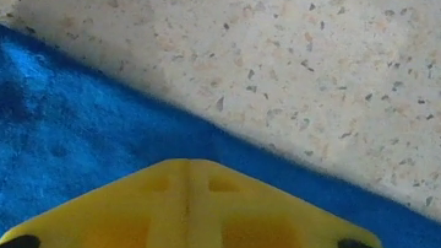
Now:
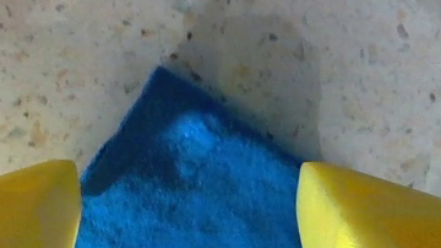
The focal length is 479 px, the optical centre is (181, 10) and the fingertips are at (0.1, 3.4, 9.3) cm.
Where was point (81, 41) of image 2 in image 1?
out of view
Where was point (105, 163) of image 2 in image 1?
out of view
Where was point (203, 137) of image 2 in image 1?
[39, 74]
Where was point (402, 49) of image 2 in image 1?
out of view
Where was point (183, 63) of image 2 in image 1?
[18, 20]
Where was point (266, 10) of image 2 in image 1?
out of view
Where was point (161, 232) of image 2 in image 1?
[19, 161]
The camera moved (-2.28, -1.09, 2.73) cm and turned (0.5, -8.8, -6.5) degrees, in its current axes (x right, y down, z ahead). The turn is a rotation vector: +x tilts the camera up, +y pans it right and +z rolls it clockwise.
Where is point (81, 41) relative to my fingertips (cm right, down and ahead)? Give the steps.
Same point in image 1: out of view, so can't triangulate
Depth by eye: about 9.5 cm
Right of the camera = (x - centre x) * depth / focal length = (81 - 181) * 9.5 / 479 = -2.0 cm
Down from the camera = (y - centre y) * depth / focal length = (41 - 10) * 9.5 / 479 = 0.6 cm
From the fingertips = (right, down, depth) - fingertips = (-2.0, 0.6, 9.5) - (0.1, 3.4, 9.3) = (-2.1, -2.8, 0.2) cm
Between the fingers? no
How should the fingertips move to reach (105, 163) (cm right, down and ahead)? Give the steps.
Same point in image 1: out of view, so can't triangulate
Depth by eye: about 9.9 cm
Right of the camera = (x - centre x) * depth / focal length = (105 - 181) * 9.9 / 479 = -1.6 cm
Down from the camera = (y - centre y) * depth / focal length = (163 - 10) * 9.9 / 479 = 3.2 cm
From the fingertips = (right, down, depth) - fingertips = (-1.6, 3.2, 9.9) - (0.1, 3.4, 9.3) = (-1.7, -0.2, 0.6) cm
Between the fingers? maybe
